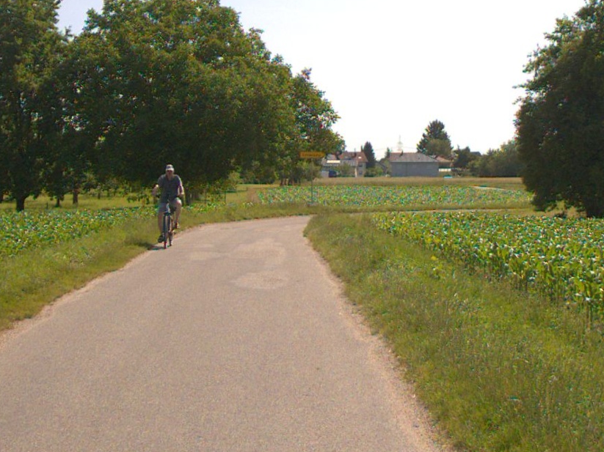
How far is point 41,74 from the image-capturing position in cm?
6913

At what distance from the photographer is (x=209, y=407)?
8107mm

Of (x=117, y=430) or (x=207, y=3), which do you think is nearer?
(x=117, y=430)

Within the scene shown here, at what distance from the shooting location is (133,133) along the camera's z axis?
2572 inches

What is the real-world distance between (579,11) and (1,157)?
1306 inches

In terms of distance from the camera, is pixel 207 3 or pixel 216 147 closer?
pixel 216 147

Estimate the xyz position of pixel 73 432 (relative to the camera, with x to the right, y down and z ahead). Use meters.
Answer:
(-1.38, 1.19, 7.23)

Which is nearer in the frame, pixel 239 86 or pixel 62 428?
pixel 62 428

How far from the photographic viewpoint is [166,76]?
64.2 m

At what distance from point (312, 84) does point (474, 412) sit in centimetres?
6419

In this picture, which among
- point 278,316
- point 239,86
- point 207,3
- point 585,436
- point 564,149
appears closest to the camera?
point 585,436

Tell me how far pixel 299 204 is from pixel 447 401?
5265cm

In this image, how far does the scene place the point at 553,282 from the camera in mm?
15935

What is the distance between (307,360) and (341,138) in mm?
63399

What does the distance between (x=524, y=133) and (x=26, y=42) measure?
3022cm

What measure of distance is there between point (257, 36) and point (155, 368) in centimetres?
6250

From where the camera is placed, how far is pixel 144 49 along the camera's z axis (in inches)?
2553

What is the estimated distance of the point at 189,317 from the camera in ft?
43.0

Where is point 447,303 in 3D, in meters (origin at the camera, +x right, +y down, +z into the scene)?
(1.46, 0.74, 11.90)

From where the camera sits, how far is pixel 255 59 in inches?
2812

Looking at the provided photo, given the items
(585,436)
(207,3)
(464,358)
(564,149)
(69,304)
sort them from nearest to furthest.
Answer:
(585,436) < (464,358) < (69,304) < (564,149) < (207,3)

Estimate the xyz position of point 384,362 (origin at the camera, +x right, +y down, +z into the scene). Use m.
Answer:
(0.70, 1.11, 10.17)

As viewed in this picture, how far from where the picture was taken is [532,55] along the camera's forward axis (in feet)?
188
